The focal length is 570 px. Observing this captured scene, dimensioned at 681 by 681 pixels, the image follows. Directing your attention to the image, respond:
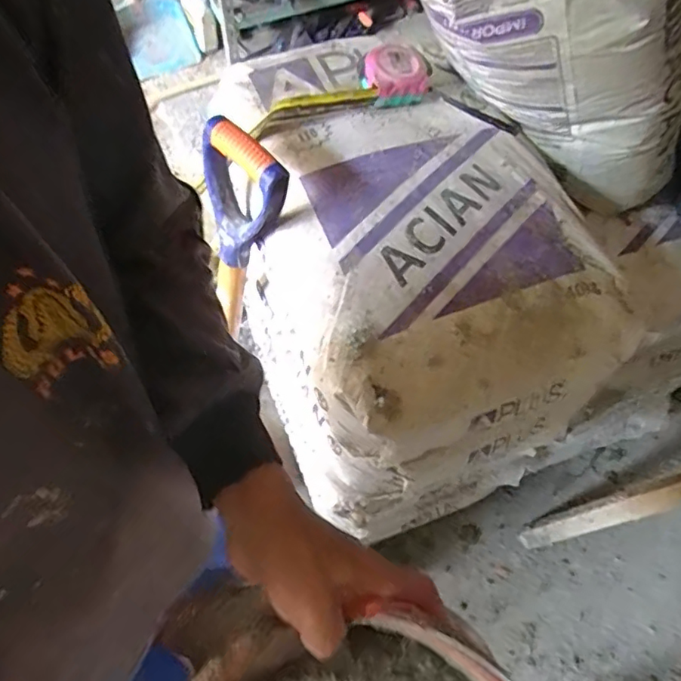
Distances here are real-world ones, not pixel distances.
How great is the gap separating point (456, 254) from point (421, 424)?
19.9cm

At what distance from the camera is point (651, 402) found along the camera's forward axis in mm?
1269

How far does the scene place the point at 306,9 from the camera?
76.63 inches

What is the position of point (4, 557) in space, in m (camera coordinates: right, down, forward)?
(-0.167, 0.108, 0.286)

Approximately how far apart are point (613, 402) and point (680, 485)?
0.191 m

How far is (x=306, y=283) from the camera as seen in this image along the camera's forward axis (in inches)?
25.76

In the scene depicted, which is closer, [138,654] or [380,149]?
[138,654]

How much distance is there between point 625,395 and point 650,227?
1.073ft

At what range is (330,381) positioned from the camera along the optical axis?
1.984 ft

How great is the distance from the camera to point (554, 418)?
0.756 m

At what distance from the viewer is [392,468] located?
2.265 feet

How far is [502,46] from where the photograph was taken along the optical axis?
62.2 centimetres

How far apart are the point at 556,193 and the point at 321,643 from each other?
616 mm

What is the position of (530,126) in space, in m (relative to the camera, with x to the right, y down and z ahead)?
(0.248, -0.280, 0.751)

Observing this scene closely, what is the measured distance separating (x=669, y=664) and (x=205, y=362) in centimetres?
143.3

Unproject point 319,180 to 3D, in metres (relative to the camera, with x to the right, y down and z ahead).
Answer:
(-0.024, -0.187, 0.669)

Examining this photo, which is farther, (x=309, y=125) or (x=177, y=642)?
(x=177, y=642)

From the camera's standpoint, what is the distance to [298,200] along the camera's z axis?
2.198 ft

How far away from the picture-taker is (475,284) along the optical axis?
25.28 inches

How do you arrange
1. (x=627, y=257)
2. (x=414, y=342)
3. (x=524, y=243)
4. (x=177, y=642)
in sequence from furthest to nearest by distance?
(x=177, y=642) → (x=627, y=257) → (x=524, y=243) → (x=414, y=342)

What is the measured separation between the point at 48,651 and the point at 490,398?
0.452 meters

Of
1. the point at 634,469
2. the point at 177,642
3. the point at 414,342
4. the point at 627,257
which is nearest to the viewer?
the point at 414,342

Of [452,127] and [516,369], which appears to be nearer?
[516,369]
